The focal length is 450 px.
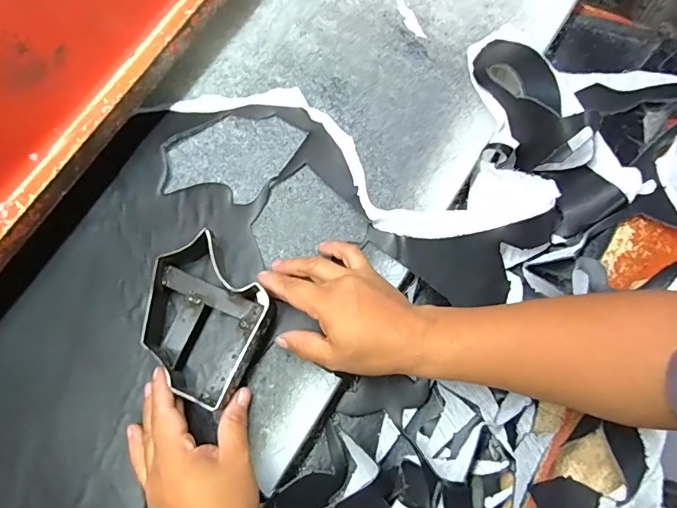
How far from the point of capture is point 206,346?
40.3 centimetres

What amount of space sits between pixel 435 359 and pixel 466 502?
0.404 feet

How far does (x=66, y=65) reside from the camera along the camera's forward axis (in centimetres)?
37.3

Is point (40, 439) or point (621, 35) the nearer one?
point (40, 439)

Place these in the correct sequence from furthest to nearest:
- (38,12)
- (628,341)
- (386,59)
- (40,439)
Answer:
(386,59) > (40,439) > (38,12) > (628,341)

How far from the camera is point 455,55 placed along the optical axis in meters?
0.483

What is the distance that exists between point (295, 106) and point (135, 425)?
334mm

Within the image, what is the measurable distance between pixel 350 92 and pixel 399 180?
0.378ft

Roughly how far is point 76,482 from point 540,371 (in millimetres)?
382

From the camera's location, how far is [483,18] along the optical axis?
49.6cm

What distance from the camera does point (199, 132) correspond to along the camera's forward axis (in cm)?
47.2

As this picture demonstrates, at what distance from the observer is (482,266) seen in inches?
16.66

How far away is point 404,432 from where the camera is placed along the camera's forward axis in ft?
1.313

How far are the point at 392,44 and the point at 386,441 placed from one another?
409mm

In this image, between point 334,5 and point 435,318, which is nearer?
point 435,318

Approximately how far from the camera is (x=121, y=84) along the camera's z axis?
16.26 inches

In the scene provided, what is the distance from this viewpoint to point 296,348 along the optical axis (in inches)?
14.72

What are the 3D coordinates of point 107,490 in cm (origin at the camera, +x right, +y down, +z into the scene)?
(-19.0, 19.5, 37.0)

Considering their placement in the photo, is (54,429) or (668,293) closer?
(668,293)

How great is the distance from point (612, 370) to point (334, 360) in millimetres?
195

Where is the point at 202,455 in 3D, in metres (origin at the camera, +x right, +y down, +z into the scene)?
(-0.101, 0.149, 0.332)

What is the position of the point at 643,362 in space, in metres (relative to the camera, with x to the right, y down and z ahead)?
(0.201, 0.071, 0.295)

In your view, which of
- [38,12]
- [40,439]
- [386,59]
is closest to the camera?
[38,12]
